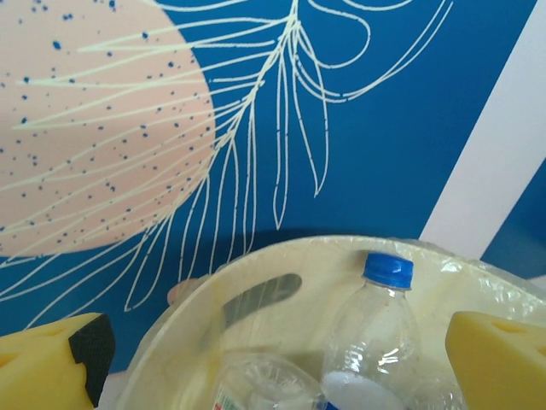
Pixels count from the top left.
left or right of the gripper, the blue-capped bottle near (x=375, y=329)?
right
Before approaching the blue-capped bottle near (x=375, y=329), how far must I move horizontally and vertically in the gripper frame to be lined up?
right 6.4 cm and down 9.4 cm
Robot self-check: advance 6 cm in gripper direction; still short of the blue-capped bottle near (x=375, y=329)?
yep
